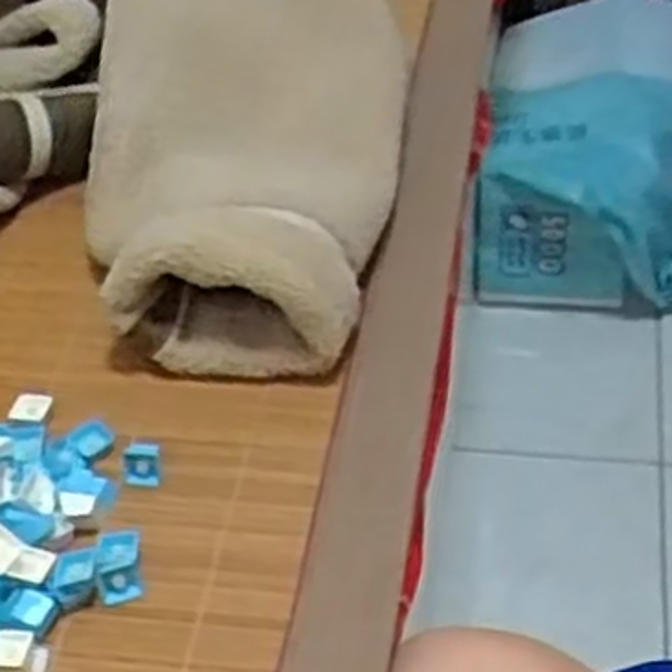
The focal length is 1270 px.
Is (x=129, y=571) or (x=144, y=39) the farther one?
(x=144, y=39)

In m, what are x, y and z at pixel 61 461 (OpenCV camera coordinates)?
(-0.134, 0.062, 0.626)

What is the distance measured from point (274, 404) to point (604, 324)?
31.91 inches

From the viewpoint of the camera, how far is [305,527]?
1.949 feet

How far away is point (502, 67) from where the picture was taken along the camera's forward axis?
56.63 inches

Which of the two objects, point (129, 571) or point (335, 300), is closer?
point (129, 571)

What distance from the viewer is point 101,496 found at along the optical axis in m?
0.60

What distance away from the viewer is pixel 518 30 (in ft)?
4.90

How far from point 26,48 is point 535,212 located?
65.1cm

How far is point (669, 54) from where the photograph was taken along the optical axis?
4.757 ft

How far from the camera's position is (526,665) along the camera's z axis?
0.55 metres

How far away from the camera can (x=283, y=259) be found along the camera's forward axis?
0.65 metres

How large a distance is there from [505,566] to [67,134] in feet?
1.95

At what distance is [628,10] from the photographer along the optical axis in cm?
151.2

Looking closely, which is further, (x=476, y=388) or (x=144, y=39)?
(x=476, y=388)

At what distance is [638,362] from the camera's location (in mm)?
1375

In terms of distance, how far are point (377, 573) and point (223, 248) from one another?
0.18 meters

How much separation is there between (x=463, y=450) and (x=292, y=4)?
1.872 feet

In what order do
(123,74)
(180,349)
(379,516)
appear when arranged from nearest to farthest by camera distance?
1. (379,516)
2. (180,349)
3. (123,74)

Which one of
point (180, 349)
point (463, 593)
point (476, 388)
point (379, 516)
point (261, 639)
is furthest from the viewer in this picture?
point (476, 388)

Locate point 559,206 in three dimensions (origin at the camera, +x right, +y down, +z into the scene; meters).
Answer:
(0.229, -0.132, 1.317)

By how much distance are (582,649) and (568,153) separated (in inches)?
20.19

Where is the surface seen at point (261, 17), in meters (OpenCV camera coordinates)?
(-0.046, -0.200, 0.828)
